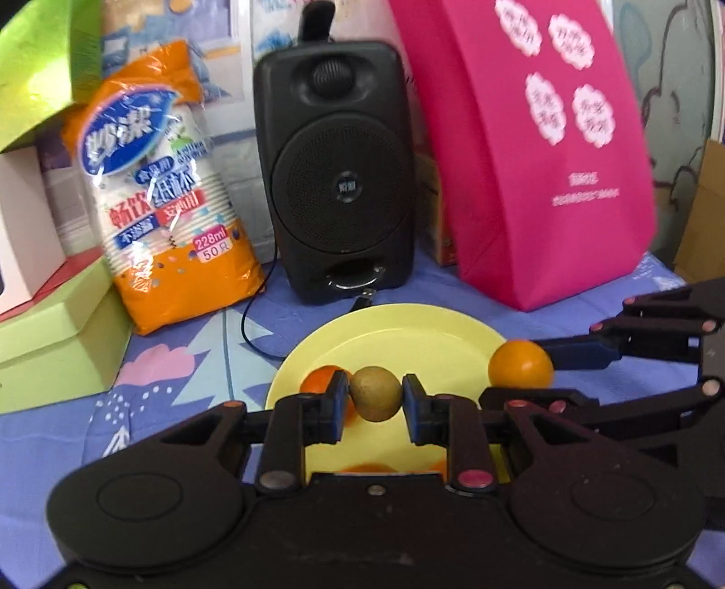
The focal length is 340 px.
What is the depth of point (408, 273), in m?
0.332
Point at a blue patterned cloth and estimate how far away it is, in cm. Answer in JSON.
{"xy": [181, 363], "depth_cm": 26.0}
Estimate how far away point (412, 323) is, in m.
0.277
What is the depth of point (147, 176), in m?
0.236
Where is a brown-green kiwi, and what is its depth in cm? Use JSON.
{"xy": [375, 393], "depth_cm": 13.6}
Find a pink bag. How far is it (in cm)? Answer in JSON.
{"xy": [539, 150], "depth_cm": 25.4}
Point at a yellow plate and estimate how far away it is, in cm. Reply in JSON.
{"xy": [408, 335], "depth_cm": 27.5}
